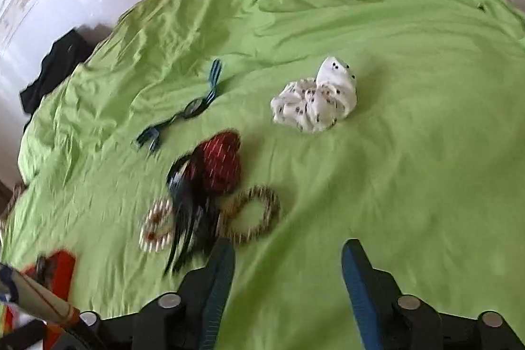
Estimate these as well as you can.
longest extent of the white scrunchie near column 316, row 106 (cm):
8.6
